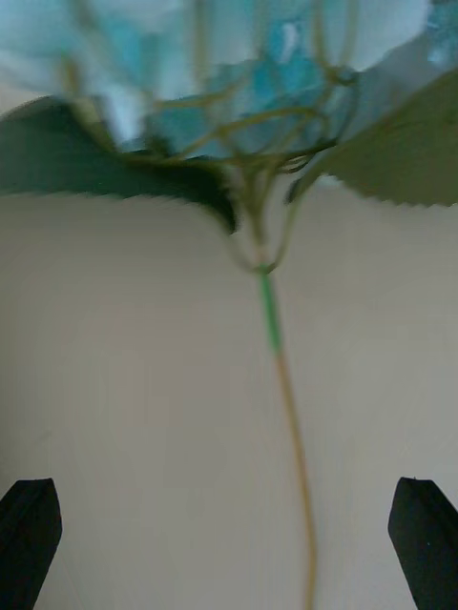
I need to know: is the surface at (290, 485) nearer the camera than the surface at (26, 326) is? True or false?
False
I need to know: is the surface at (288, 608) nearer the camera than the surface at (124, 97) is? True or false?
False
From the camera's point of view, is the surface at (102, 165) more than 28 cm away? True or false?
False
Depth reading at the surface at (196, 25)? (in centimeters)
15
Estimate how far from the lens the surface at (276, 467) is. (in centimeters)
17
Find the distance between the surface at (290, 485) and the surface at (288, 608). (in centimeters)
6
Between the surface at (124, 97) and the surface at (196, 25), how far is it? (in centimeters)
4
